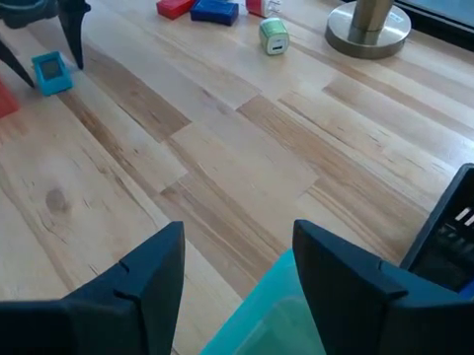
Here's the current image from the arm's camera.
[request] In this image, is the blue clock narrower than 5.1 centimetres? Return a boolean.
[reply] true
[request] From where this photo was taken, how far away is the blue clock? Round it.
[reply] The camera is separated from the blue clock by 37 centimetres.
